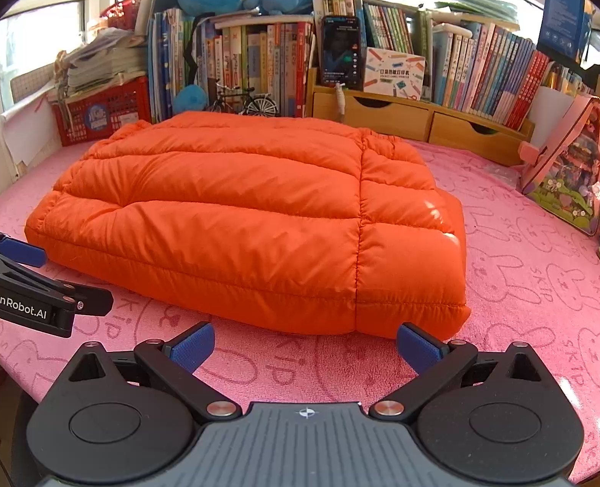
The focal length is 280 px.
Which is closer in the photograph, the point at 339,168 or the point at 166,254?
the point at 166,254

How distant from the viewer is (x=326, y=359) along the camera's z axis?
0.175 metres

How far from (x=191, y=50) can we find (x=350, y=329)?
60.6cm

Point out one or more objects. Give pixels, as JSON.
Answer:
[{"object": "pink bag", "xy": [567, 166]}]

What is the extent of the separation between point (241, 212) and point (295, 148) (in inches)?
3.12

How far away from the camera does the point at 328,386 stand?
16.1 centimetres

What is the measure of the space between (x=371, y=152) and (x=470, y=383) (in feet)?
0.706

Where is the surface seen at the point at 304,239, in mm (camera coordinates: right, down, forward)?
(2, -2, 170)

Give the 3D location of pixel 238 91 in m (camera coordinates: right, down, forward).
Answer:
(-0.133, -0.328, 0.545)

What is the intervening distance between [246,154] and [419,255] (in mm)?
151

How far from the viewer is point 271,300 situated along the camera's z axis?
0.549 ft

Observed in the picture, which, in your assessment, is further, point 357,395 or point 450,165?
point 450,165

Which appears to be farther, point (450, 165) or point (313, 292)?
point (450, 165)

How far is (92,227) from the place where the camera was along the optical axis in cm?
19.6

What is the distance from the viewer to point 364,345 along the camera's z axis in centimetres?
18.4

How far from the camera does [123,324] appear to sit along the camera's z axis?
18.4 cm

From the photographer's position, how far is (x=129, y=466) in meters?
0.032

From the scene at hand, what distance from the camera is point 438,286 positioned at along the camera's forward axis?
5.87 inches
